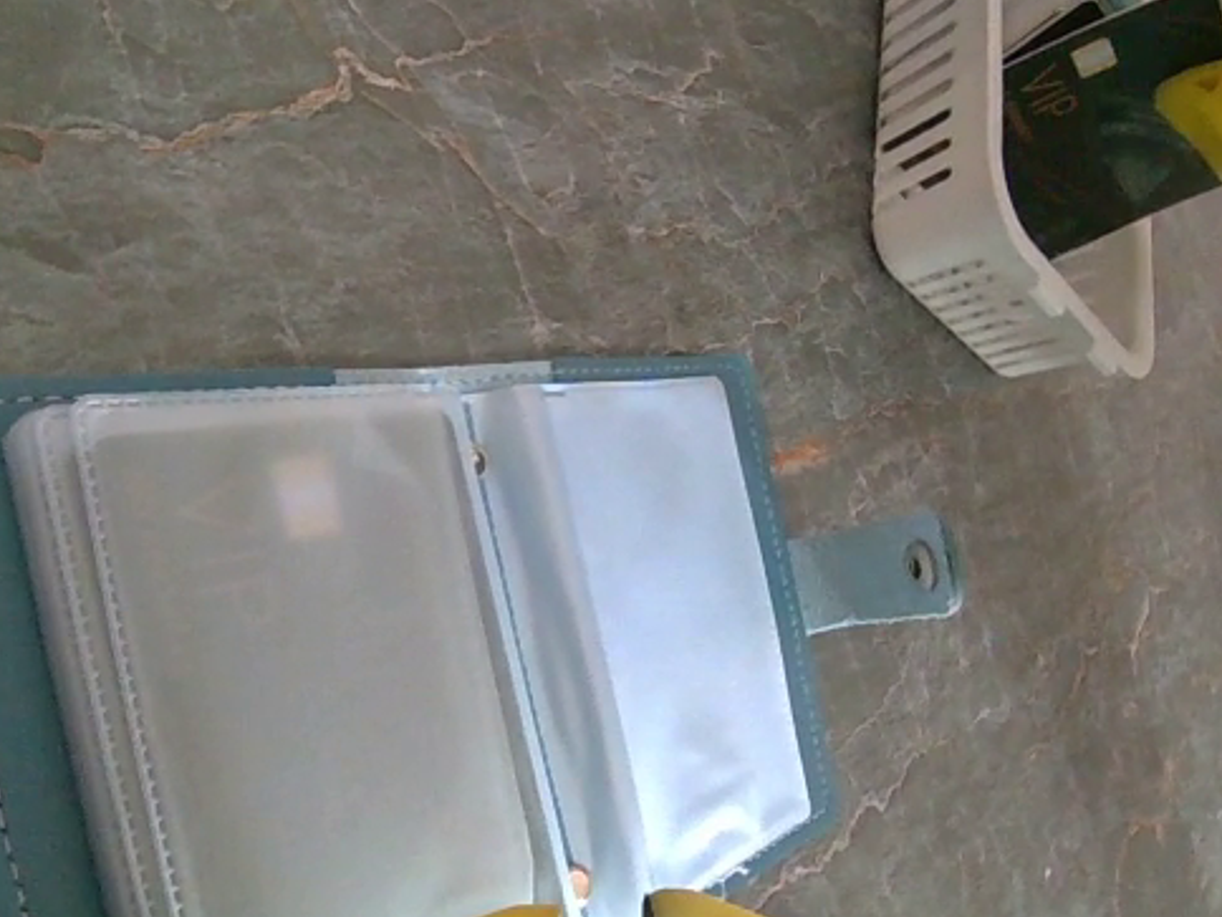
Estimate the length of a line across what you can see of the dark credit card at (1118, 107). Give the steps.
True span: about 5.5 cm
Edges: (1085, 28), (1162, 207)
Span in the image = sqrt((1162 - 1085)^2 + (207 - 28)^2) = 195 px
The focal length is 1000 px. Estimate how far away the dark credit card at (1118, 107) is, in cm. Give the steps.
Depth = focal length * true span / span in the image = 1000 * 5.5 / 195 = 28.2 cm
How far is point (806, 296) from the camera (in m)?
0.247
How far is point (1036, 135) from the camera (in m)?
0.273
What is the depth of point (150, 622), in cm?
11.6
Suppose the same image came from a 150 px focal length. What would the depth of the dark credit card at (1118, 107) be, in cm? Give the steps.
Depth = focal length * true span / span in the image = 150 * 5.5 / 195 = 4.2 cm
